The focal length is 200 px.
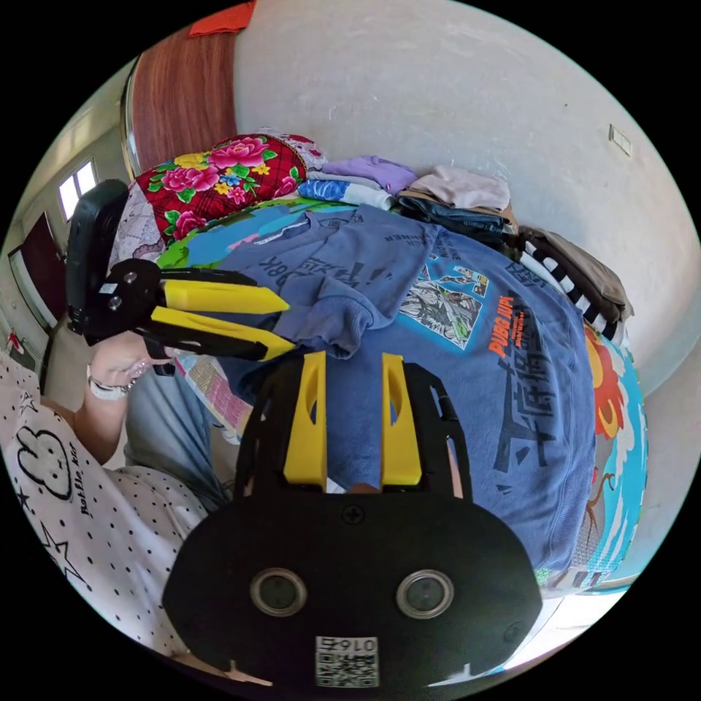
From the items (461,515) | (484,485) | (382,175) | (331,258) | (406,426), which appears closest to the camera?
(461,515)

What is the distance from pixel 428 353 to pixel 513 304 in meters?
0.212

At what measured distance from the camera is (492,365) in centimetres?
21.2

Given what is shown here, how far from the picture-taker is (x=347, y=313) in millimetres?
216

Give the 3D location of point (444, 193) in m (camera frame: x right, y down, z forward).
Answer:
(0.224, -0.393, 0.369)

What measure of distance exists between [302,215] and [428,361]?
50.1 centimetres

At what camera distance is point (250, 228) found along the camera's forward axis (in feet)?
1.448

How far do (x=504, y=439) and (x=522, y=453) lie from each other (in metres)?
0.027

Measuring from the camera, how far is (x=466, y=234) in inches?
16.26

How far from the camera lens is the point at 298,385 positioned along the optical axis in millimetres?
90

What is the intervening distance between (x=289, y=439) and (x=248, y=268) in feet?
1.073

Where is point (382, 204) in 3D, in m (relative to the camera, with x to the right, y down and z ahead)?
(0.090, -0.434, 0.488)

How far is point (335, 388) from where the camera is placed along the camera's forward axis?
200 millimetres

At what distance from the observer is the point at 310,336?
207 mm

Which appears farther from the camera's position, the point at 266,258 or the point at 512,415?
the point at 266,258

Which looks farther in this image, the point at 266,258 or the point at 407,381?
the point at 266,258

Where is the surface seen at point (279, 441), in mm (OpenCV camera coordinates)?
(-26, 30, 68)

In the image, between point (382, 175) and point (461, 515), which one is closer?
point (461, 515)

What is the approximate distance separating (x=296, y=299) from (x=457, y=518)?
256 millimetres

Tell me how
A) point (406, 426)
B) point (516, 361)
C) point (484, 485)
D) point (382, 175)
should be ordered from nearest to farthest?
point (406, 426)
point (484, 485)
point (516, 361)
point (382, 175)

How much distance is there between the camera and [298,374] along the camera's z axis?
9.6 cm

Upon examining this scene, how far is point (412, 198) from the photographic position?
1.367ft

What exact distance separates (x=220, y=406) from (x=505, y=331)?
39.7cm
